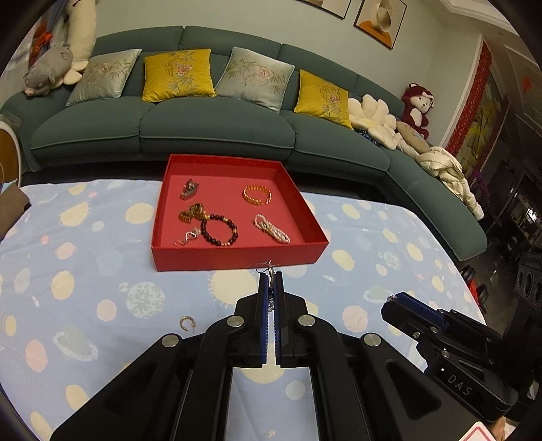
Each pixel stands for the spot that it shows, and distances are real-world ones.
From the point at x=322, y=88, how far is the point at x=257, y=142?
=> 0.759m
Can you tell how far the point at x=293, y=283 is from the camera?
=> 0.292m
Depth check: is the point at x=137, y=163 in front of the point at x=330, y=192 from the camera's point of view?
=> Yes
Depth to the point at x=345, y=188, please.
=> 1.470m
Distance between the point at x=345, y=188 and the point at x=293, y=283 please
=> 1.336m
